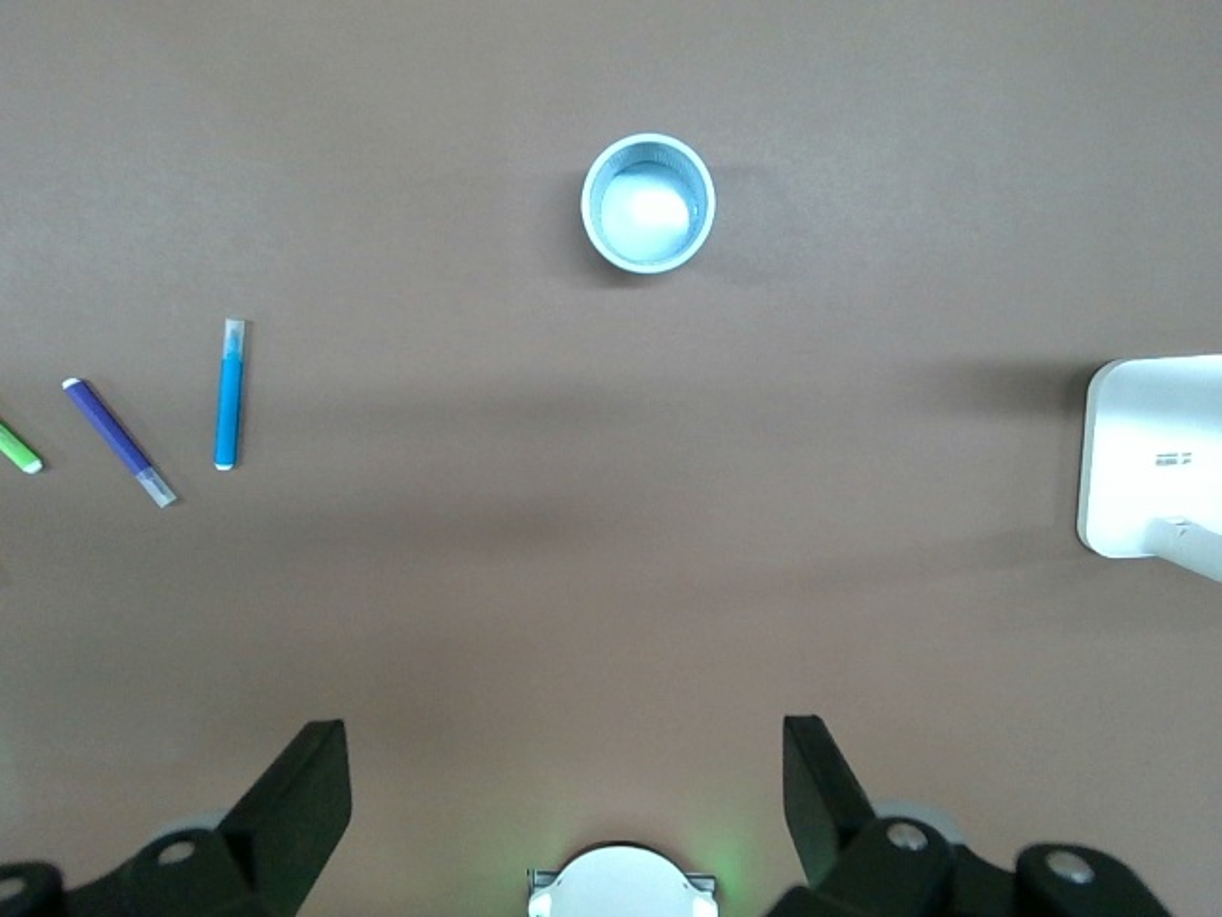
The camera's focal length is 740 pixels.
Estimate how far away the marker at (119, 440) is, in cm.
61.4
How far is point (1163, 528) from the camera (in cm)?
60.3
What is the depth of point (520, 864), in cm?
74.0
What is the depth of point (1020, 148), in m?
0.565
